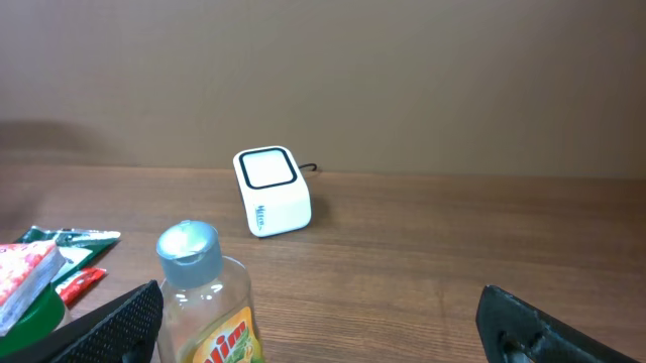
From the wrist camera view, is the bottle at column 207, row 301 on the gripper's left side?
yes
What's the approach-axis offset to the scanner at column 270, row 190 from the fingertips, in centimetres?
33.1
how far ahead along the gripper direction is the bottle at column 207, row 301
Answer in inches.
2.5
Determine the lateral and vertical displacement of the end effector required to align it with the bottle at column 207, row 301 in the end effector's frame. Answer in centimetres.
left 6.2 and down 6.3
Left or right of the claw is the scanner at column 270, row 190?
left
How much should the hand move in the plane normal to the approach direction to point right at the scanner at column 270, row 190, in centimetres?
left 7.0 and down 12.7
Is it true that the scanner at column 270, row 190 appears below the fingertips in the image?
no
